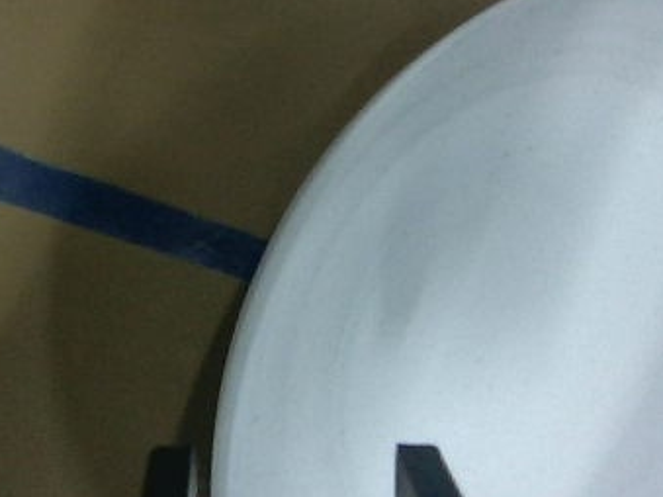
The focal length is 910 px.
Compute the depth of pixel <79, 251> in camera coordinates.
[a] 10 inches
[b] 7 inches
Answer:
[b]
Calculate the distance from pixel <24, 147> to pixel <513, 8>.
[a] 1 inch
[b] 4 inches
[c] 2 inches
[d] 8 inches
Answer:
[b]
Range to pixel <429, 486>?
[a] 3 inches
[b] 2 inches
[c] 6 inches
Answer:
[c]
